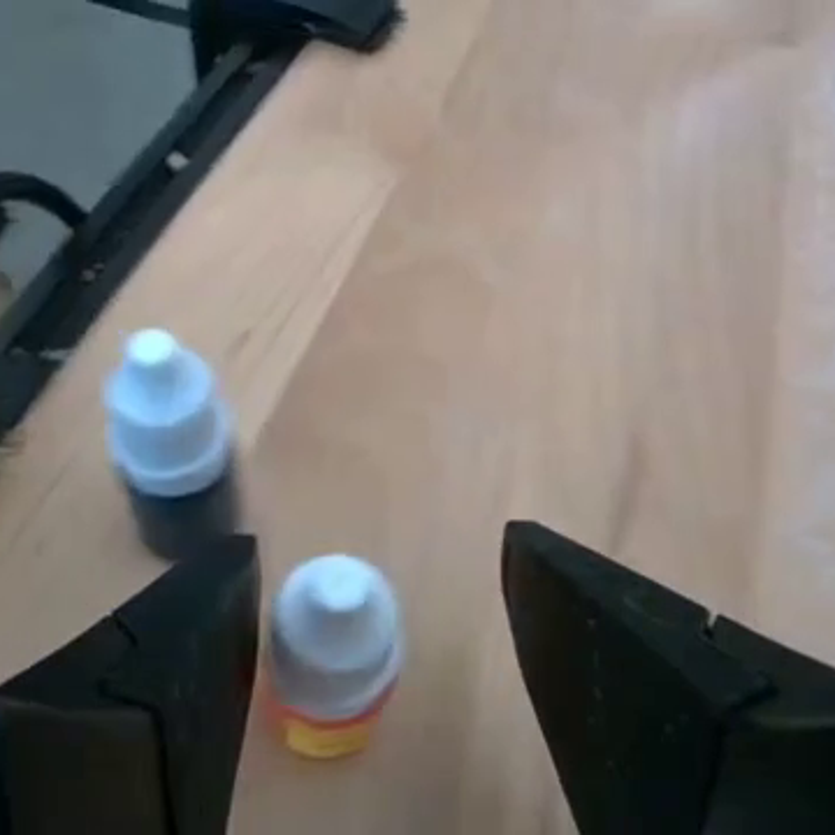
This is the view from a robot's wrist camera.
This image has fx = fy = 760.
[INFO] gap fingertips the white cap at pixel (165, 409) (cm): 3.7
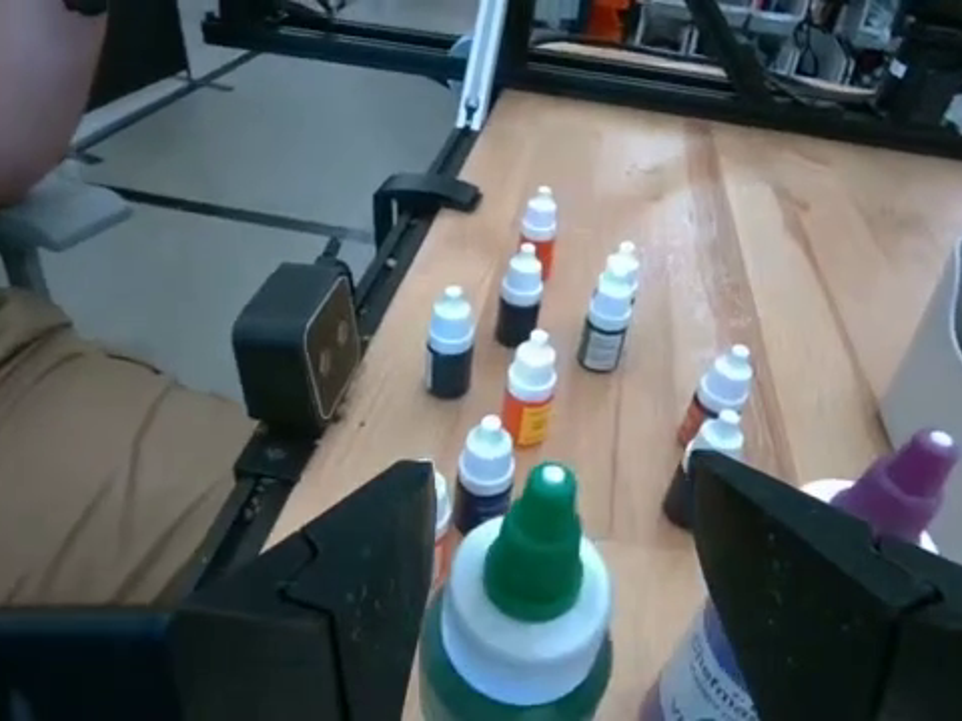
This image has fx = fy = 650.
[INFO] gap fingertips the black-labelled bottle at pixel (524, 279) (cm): 17.8
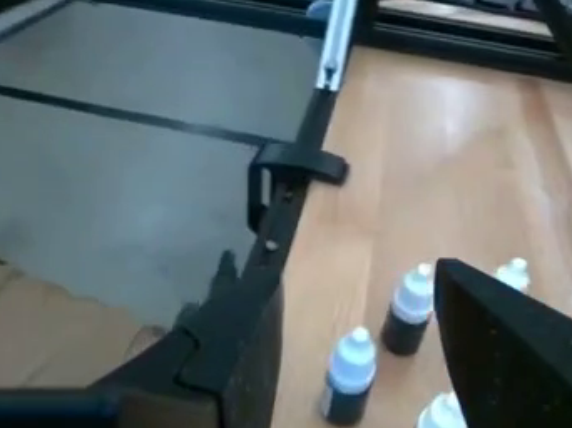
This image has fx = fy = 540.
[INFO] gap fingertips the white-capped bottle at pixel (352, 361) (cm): 10.2
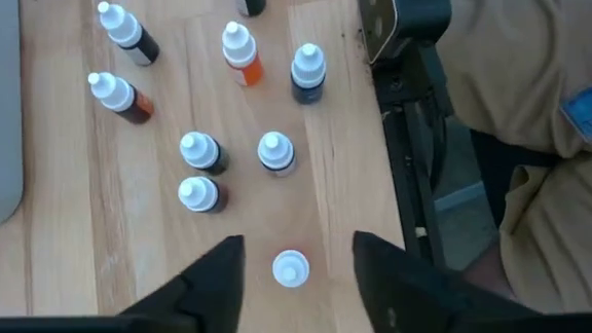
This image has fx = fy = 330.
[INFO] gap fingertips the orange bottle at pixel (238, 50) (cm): 10.9
